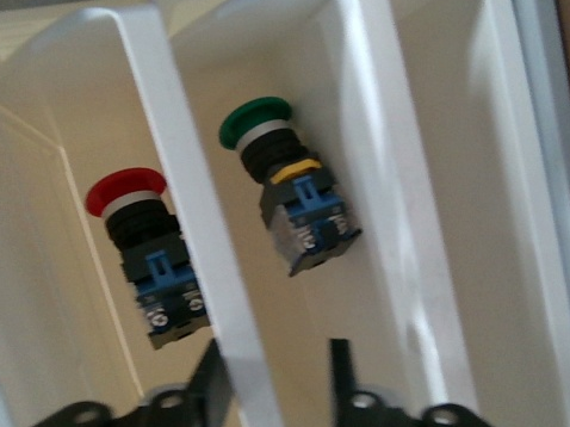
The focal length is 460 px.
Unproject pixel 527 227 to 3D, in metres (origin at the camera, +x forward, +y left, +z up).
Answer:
(0.190, -0.103, -0.006)

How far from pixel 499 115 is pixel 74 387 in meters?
0.212

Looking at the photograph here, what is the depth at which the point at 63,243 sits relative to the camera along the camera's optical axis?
27.8 centimetres

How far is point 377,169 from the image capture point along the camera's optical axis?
15.7 centimetres

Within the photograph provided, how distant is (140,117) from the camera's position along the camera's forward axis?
0.289 metres

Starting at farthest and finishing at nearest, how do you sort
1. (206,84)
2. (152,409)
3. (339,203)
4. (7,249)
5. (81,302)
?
(81,302) → (206,84) → (339,203) → (7,249) → (152,409)

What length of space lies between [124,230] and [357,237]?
0.103 metres

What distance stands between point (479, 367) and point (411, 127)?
157 millimetres

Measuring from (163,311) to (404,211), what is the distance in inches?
4.16

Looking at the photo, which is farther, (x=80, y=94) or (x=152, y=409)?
(x=80, y=94)

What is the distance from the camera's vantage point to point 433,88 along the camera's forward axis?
0.691ft

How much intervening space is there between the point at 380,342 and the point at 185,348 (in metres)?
0.164

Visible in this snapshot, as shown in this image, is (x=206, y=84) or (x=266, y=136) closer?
(x=266, y=136)

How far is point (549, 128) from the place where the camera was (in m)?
0.179

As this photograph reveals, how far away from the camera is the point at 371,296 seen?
0.201 metres

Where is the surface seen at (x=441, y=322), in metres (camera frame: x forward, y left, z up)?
(0.155, -0.053, -0.037)

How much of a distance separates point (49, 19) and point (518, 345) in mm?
227

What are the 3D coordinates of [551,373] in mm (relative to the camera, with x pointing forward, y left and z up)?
(199, -119, -71)

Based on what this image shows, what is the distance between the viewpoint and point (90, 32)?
5.52 inches

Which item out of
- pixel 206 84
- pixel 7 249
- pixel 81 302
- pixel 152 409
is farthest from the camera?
pixel 81 302

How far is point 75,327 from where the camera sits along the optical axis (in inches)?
9.43

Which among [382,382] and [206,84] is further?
[206,84]

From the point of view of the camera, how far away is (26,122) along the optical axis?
0.850 ft
